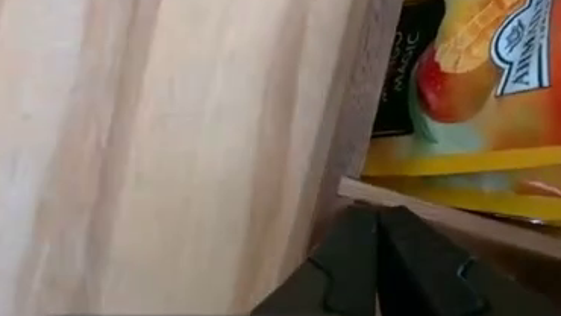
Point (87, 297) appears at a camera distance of 0.148 meters.
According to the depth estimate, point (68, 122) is 0.153 meters from the camera.
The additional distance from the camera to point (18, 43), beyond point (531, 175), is 0.053 meters.
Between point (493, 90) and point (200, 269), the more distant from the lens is point (200, 269).
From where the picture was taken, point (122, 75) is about 0.156 meters away.
